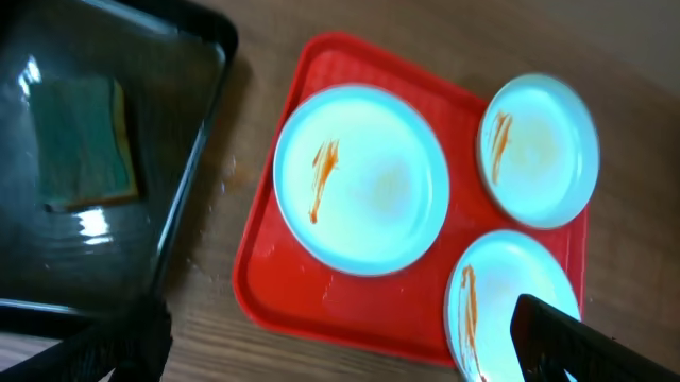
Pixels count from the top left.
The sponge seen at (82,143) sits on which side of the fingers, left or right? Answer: Left.
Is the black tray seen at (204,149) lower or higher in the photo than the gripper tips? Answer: Higher.
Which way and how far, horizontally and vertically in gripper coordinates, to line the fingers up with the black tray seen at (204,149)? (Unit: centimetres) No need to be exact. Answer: 12 centimetres to the left and 3 centimetres down.
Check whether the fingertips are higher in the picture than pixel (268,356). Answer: Yes.
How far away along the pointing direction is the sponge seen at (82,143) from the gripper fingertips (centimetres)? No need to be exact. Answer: 16 centimetres.
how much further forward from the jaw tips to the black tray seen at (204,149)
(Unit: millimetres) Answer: 218 millimetres.
